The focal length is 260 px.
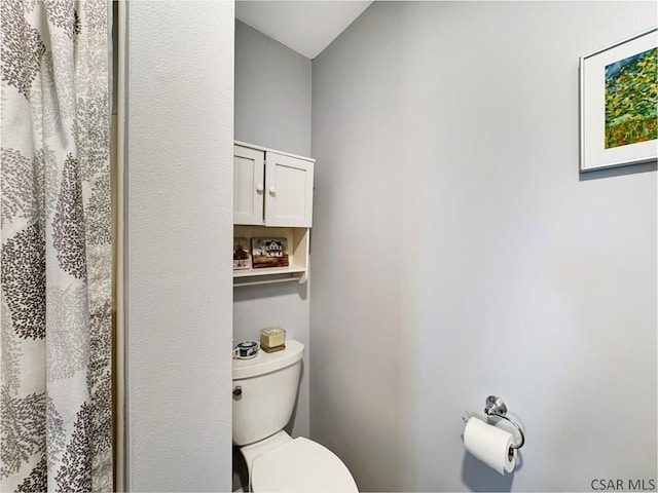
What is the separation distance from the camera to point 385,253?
1.15 m

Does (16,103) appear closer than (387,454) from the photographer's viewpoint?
Yes

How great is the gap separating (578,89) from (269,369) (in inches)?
55.5

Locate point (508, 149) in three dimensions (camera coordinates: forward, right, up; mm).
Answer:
(800, 543, 294)

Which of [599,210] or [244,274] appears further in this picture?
[244,274]

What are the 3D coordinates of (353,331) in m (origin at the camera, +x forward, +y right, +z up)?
(1.29, 0.12, -0.42)

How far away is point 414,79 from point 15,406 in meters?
1.44

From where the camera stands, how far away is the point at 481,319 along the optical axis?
862mm

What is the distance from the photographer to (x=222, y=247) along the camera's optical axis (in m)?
0.72

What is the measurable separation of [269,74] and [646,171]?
1475mm

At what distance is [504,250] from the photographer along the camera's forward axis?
0.81 metres

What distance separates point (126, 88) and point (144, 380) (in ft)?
2.17

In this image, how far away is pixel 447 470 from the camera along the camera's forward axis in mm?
937

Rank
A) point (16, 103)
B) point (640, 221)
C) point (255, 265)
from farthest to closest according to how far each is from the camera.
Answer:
1. point (255, 265)
2. point (640, 221)
3. point (16, 103)

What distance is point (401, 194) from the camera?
3.57 feet

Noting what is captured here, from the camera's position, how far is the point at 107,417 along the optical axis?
1.94ft

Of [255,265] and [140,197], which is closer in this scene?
[140,197]

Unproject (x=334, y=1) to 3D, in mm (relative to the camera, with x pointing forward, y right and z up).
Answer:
(1181, 25, 1095)

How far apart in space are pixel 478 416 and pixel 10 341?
1.20 meters

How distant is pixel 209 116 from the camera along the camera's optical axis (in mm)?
694

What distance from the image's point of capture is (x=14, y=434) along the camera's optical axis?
0.50 meters

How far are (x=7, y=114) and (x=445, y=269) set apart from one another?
1146 mm

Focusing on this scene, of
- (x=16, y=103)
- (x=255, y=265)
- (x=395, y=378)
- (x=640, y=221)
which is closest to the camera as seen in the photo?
(x=16, y=103)
